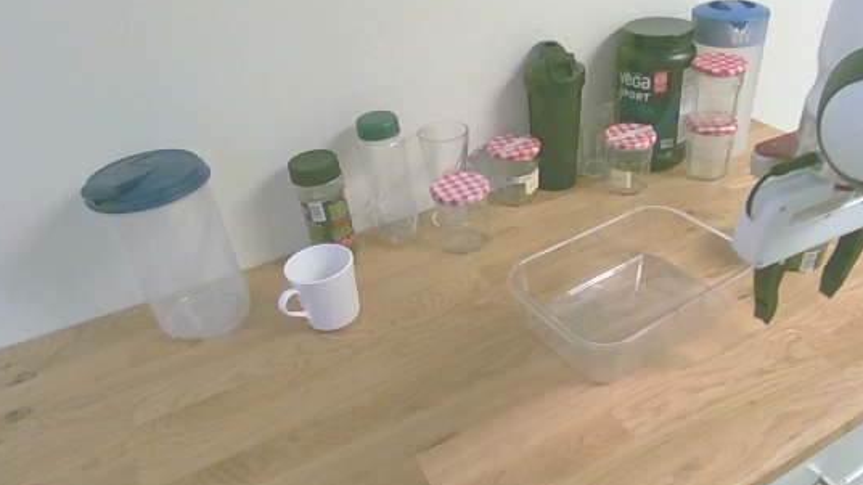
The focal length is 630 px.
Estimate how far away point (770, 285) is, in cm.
60.3
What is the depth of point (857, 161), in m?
0.396
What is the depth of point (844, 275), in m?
0.644
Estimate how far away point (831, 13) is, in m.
0.477
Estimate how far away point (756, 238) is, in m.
0.539
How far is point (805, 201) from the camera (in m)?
0.531
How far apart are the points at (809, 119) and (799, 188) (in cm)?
5.8
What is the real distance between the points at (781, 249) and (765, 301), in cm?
8.4
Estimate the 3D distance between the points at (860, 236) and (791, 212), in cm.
13.0
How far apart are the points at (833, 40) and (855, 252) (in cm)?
24.0
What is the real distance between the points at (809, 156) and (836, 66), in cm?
7.5
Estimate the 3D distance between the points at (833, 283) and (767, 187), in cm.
20.2
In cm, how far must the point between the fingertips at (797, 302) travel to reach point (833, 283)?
4.2
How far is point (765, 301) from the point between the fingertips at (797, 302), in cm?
5.8
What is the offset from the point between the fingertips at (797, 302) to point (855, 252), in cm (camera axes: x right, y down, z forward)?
4.4, -5.1, -3.0
